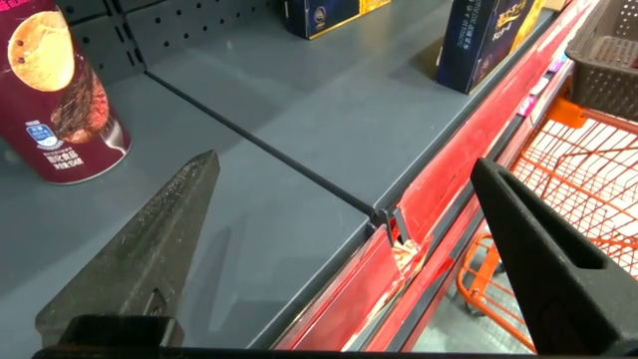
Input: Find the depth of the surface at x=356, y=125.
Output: 25.5 cm.
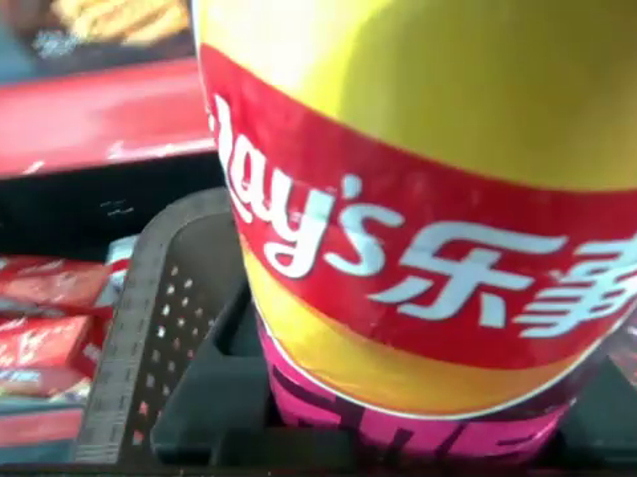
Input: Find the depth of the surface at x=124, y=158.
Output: 23.6 cm.
